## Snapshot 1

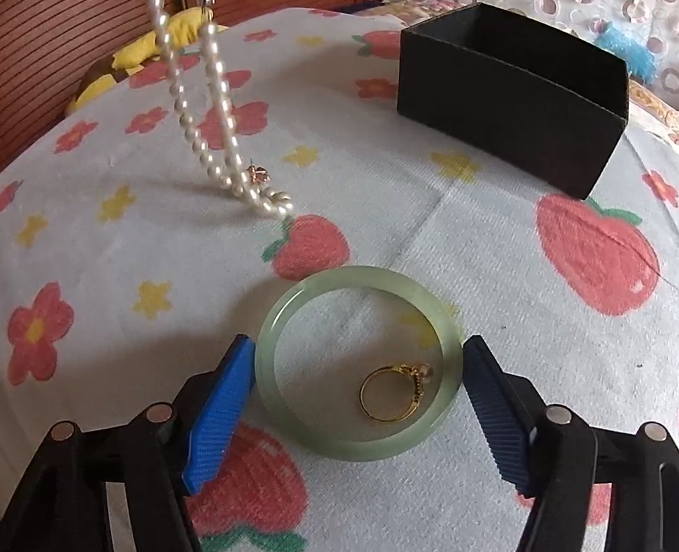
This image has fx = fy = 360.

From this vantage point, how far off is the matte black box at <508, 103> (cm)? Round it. 15 cm.
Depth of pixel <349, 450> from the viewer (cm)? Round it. 10 cm.
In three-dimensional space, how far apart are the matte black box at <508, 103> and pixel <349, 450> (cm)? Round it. 17 cm.
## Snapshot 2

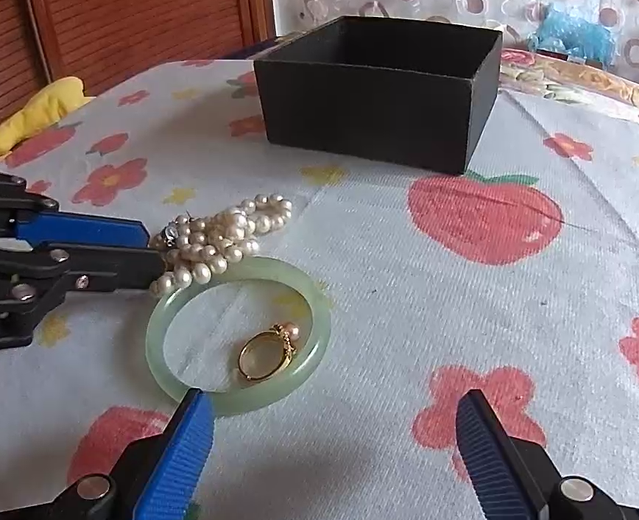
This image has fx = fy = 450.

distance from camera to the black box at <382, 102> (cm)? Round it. 23 cm.
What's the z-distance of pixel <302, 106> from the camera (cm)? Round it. 25 cm.
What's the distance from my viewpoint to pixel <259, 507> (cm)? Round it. 12 cm.
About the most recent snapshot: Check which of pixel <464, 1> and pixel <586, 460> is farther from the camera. Pixel <464, 1>.
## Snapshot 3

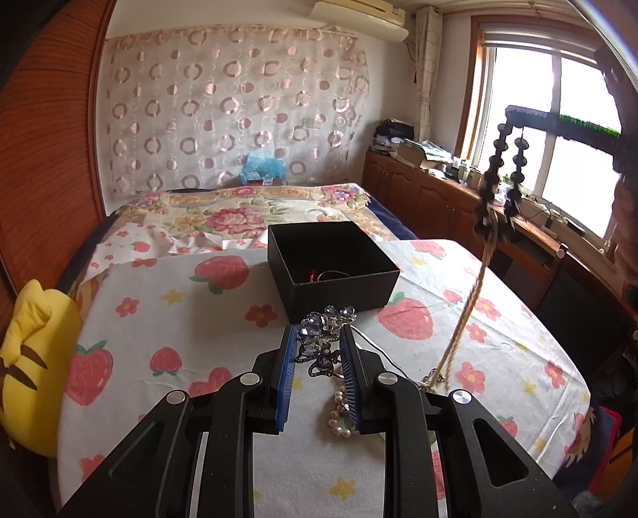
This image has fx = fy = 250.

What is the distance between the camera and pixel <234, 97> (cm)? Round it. 149 cm.
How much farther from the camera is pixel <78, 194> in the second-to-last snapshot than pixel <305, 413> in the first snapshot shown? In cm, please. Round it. 15 cm.
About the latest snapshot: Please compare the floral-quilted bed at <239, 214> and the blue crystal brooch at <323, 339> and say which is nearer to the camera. The blue crystal brooch.
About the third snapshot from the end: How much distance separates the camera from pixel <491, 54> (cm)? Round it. 23 cm.
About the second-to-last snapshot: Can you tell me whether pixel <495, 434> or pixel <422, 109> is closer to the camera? Pixel <495, 434>.
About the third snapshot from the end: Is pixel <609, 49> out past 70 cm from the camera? Yep.
